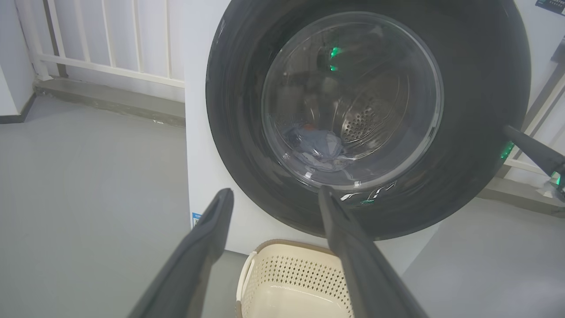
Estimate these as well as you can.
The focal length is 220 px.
As the crow flies, pixel (445, 81) to the white washing machine near (198, 133) is 46.4 cm.
The camera sees the white railing near (111, 44) at a depth of 120.8 cm.
The depth gap between the washing machine door near (247, 111) and the farther pixel (487, 306) is 24.0 cm.
Taking depth into account, the washing machine door near (247, 111) and the white railing near (111, 44) are 139.7 cm apart.
From the camera, pixel (453, 280) is more distant than pixel (445, 81) by 38.7 cm.
Relative to the camera, the white washing machine near (198, 133) sits at a depth of 45.8 cm.
Checking pixel (103, 240) against pixel (83, 277), the farther from the camera turns out to be pixel (103, 240).
Pixel (470, 209) sits 117.2 cm from the camera.
